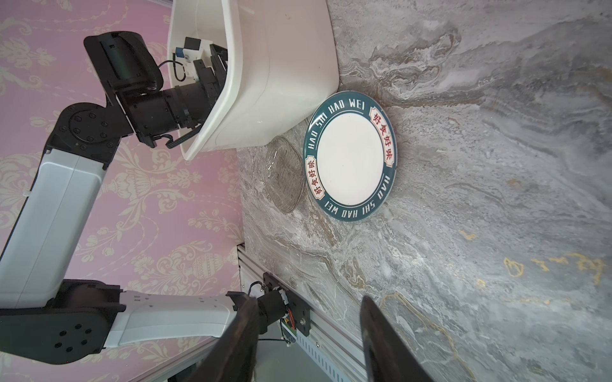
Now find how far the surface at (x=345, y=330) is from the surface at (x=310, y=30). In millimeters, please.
The real-world distance between the surface at (x=310, y=30) and the surface at (x=345, y=330) is approximately 462 millimeters.

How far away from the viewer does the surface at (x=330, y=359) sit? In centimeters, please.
The z-distance from the camera to the surface at (x=330, y=359) is 43.1 centimeters.

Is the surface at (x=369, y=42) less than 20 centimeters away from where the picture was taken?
No

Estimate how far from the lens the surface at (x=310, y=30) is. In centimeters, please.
Looking through the camera, the surface at (x=310, y=30) is about 29.6 centimeters away.

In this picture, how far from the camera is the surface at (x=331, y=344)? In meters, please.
The camera sees the surface at (x=331, y=344) at a depth of 0.423 meters.

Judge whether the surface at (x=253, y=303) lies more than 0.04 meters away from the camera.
Yes

